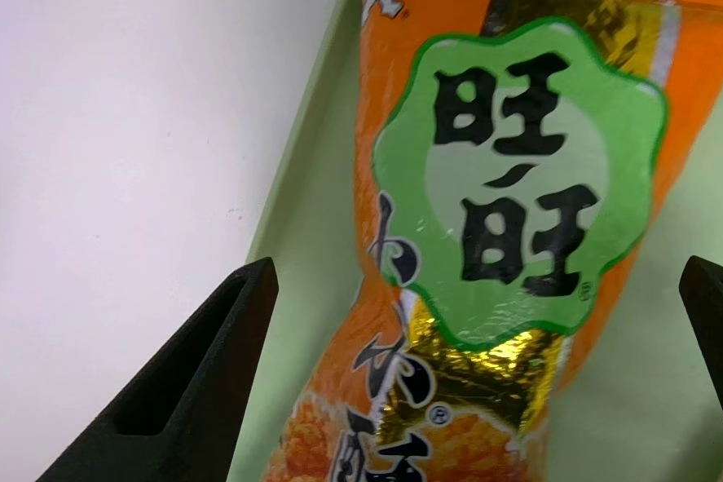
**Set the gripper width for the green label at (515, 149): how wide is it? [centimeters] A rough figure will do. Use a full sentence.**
A grasp on the green label at (515, 149) requires a jaw opening of about 6 centimeters.

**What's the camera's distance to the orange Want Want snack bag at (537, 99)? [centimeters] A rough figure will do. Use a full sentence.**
From the lens, the orange Want Want snack bag at (537, 99) is about 12 centimeters away.

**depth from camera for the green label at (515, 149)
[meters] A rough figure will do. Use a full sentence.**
In camera coordinates, the green label at (515, 149) has a depth of 0.11 meters.

